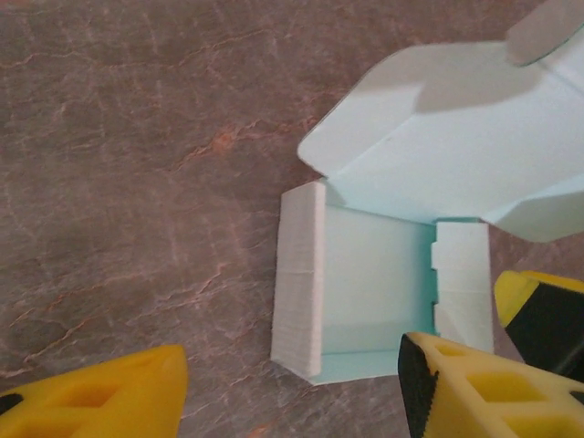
I want to know how far the spot at pixel (130,328) is from the camera.
(A) 41.8cm
(B) 17.5cm
(C) 27.1cm
(D) 11.4cm
=> (B)
I want to know how far the spot at pixel (316,146) is from the camera.
(A) 8.9cm
(B) 34.1cm
(C) 17.4cm
=> (C)
I want to know how far the spot at pixel (499,269) is from the camera.
(A) 75.2cm
(B) 34.8cm
=> (B)
I want to know how far the spot at pixel (292,134) is from the camera.
(A) 23.7cm
(B) 37.5cm
=> (A)
I want to know how far the spot at pixel (447,115) is from the camera.
(A) 24.0cm
(B) 14.4cm
=> (B)
I want to know how far the spot at pixel (292,98) is from the camera.
(A) 34.9cm
(B) 24.0cm
=> (B)
How far is the spot at pixel (42,183) from me, looking through this camera?
(A) 30.8cm
(B) 58.5cm
(C) 16.3cm
=> (C)
Estimate the true distance between the spot at pixel (42,183) and the spot at pixel (292,134).
(A) 28.0cm
(B) 14.3cm
=> (B)
